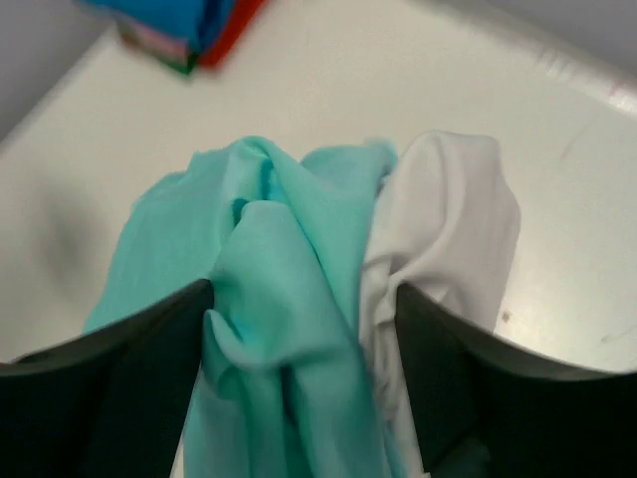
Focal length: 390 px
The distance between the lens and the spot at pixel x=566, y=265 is 331 mm.
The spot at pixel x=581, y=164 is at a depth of 350 mm.
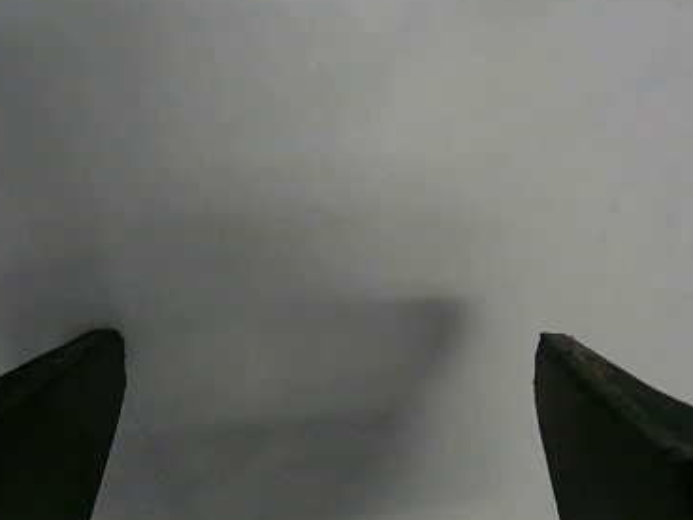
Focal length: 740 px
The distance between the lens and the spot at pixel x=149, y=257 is 148 mm.
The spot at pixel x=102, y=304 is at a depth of 149 mm.
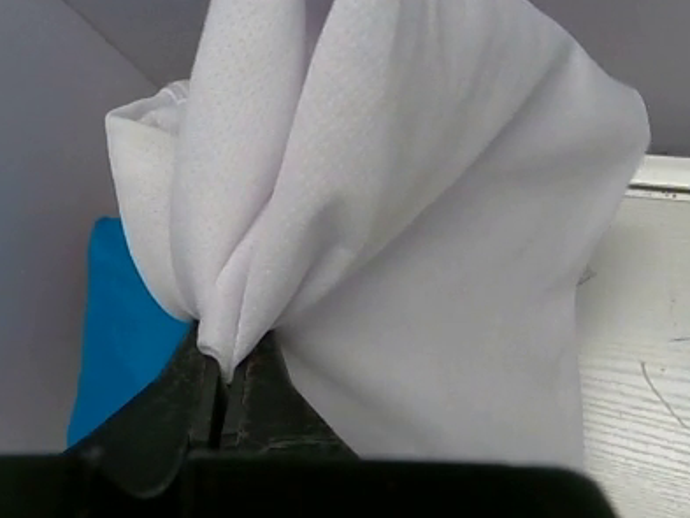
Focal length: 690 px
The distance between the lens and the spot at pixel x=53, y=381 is 475 mm.
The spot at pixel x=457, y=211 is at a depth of 199 mm.
